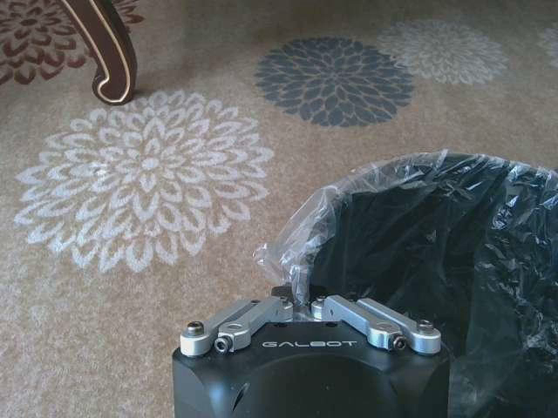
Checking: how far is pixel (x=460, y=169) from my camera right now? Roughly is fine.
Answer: 22 cm
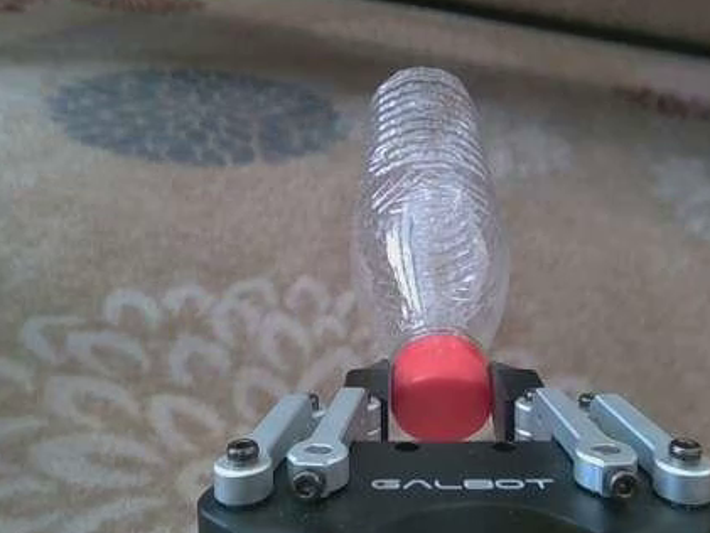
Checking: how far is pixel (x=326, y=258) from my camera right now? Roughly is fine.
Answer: 57 cm
